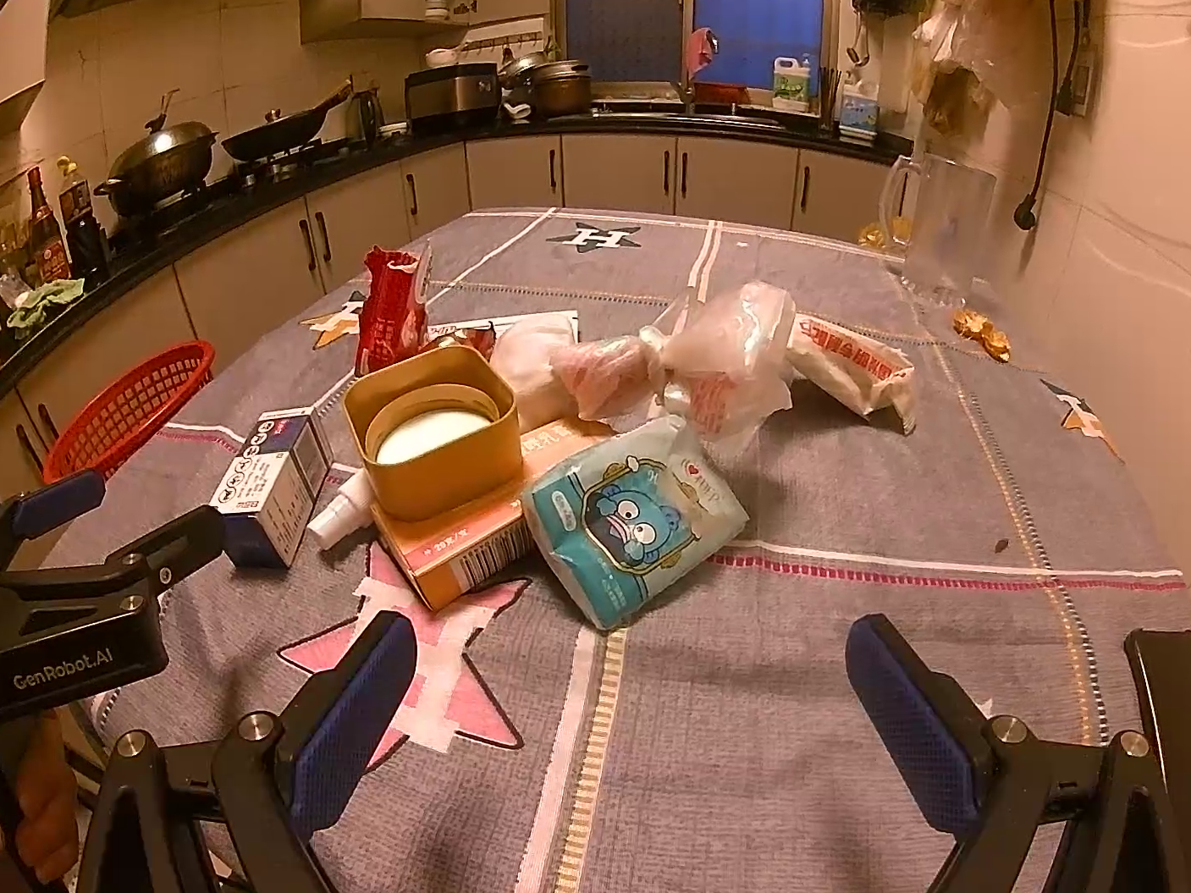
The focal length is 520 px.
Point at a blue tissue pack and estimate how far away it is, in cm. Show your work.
Pixel: (637, 509)
Endpoints: (587, 448), (678, 579)
Apparent size = √((678 − 587)² + (579 − 448)²) = 160 px
Real size ≈ 5.7 cm
Distance from the camera = focal length × real size / apparent size = 520 × 5.7 / 160 = 18.5 cm
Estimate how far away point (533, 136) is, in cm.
140.2
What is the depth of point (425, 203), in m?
1.359
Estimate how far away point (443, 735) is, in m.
0.145
